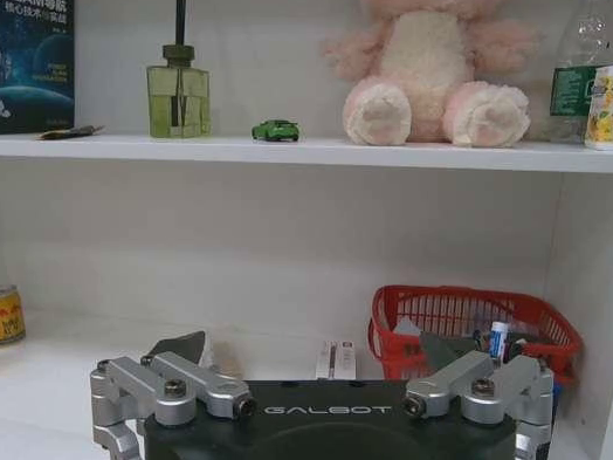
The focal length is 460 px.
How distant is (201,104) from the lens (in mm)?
629

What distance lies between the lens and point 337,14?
2.178 ft

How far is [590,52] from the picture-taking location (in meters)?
0.514

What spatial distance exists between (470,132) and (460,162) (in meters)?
0.040

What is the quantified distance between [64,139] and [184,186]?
24.3 cm

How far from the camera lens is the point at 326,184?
726mm

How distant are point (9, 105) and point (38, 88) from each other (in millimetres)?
57

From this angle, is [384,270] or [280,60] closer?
[280,60]

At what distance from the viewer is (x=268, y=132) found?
52.7 centimetres

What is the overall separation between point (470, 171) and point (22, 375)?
72.9 cm

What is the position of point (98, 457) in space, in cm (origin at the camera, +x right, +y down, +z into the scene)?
(-22.8, 25.0, 49.3)

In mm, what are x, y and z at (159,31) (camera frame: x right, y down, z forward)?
(-229, -311, 711)

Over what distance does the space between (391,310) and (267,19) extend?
48.0 cm

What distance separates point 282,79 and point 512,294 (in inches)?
18.88

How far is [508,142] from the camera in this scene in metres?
0.475

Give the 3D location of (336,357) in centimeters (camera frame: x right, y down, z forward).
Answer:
(4.5, 19.2, 69.3)

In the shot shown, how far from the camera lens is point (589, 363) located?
550 millimetres

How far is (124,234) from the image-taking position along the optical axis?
2.653ft

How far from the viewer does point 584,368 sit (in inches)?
22.05

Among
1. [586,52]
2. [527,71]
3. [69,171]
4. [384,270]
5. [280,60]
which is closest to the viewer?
[586,52]

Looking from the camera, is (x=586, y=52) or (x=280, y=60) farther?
(x=280, y=60)

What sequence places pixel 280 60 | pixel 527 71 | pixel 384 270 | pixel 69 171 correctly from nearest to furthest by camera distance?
1. pixel 527 71
2. pixel 280 60
3. pixel 384 270
4. pixel 69 171

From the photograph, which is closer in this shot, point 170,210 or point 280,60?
point 280,60
